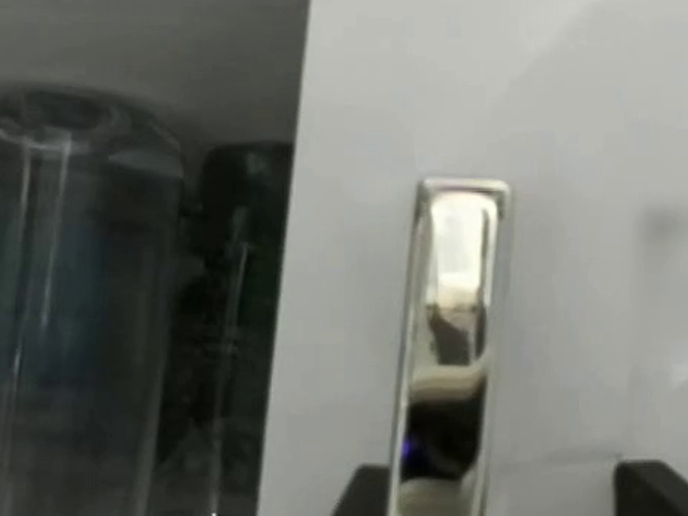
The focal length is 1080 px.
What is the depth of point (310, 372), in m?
0.172
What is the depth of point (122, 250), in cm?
28.9
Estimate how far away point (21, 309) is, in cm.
27.8
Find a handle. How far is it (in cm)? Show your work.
Location: (437, 459)
Opposite edges: (396, 425), (485, 432)
Size in the image = √((485 − 396)² + (432 − 425)²) = 89 px
Physical size ≈ 1.2 cm
Distance = focal length × physical size / size in the image = 1080 × 1.2 / 89 = 14.6 cm
